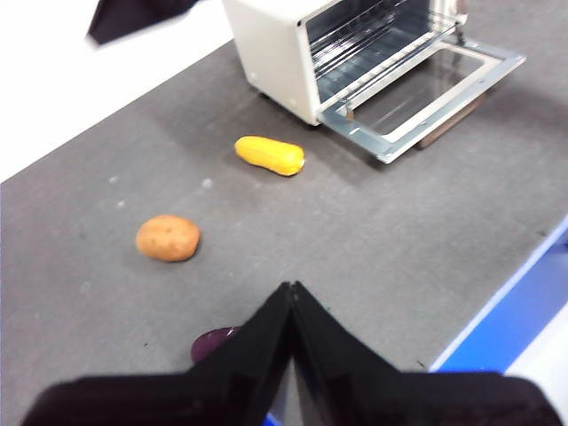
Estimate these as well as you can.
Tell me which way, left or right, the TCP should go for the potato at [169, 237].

left

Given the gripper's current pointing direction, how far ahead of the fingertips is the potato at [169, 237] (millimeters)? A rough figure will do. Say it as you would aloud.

three hundred eighty-six millimetres

